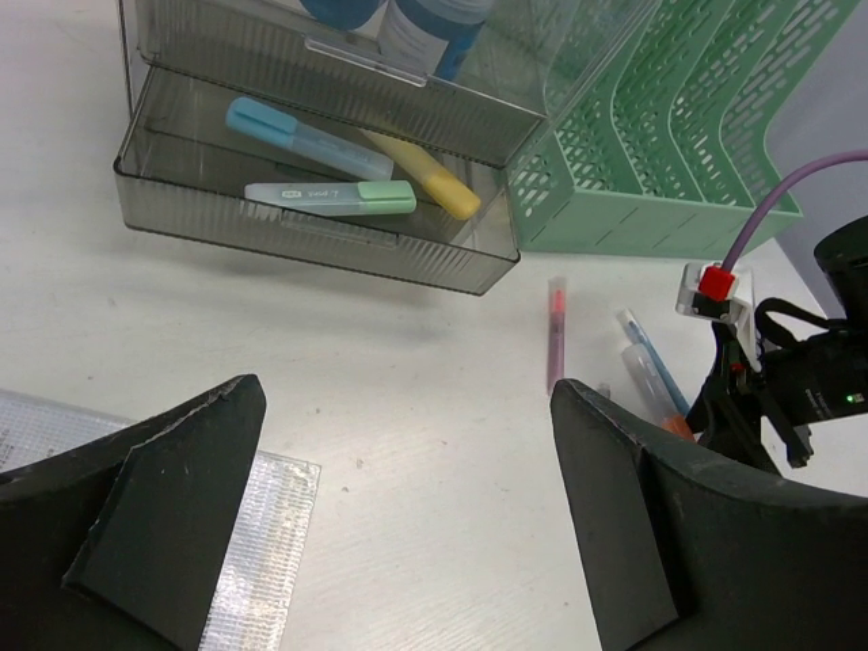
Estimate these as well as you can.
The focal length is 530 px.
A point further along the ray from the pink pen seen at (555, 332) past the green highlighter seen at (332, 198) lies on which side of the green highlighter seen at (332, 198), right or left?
Left
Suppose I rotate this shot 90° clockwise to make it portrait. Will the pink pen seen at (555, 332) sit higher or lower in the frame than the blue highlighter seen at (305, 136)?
Lower
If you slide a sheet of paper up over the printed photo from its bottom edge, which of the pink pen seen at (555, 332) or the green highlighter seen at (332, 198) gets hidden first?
The pink pen
